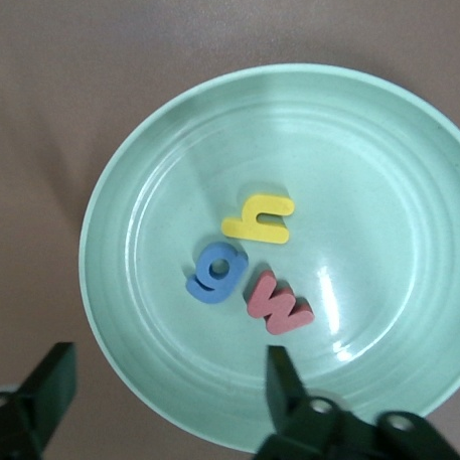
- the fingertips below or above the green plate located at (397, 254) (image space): below
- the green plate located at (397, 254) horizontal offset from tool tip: right by 0.112 m
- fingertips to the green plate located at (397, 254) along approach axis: 0.035 m
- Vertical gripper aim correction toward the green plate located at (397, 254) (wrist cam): up
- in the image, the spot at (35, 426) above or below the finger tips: below
